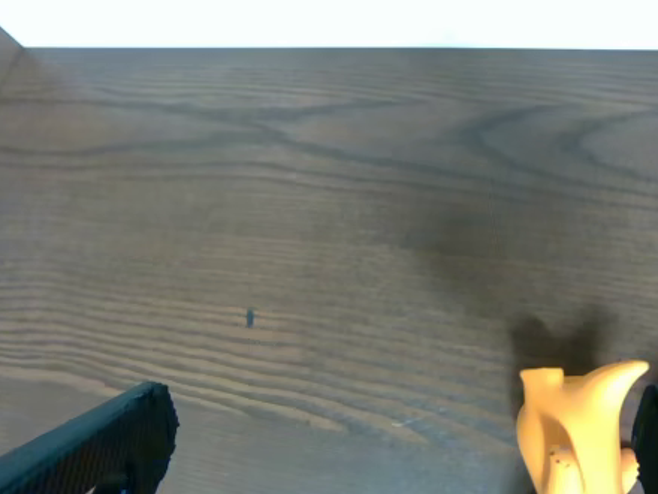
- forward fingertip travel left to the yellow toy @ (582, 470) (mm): 106
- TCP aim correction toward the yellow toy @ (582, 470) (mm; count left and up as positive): [-100, -152]
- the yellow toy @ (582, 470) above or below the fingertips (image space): below
